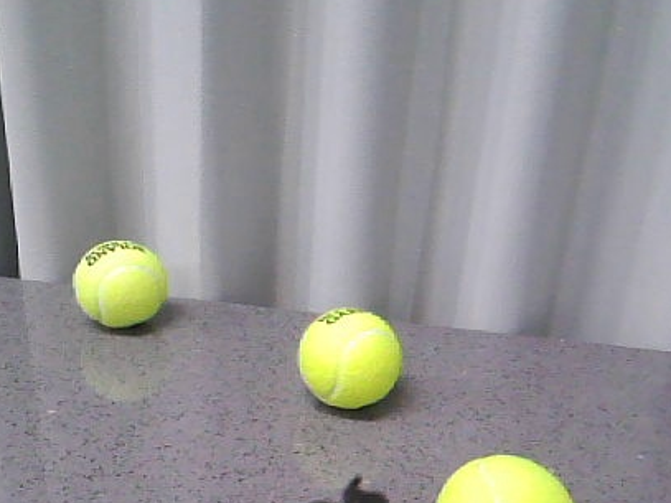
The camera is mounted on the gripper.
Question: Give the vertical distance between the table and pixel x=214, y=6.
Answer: approximately 230mm

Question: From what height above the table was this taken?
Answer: approximately 269mm

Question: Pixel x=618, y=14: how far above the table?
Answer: approximately 242mm

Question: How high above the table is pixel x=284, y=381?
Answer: approximately 0mm

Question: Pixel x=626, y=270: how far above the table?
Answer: approximately 54mm

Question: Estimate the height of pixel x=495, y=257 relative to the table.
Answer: approximately 59mm

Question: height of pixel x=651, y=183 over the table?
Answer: approximately 126mm

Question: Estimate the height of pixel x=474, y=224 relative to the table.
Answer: approximately 81mm

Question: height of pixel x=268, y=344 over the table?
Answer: approximately 0mm

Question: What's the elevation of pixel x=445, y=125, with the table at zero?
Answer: approximately 154mm

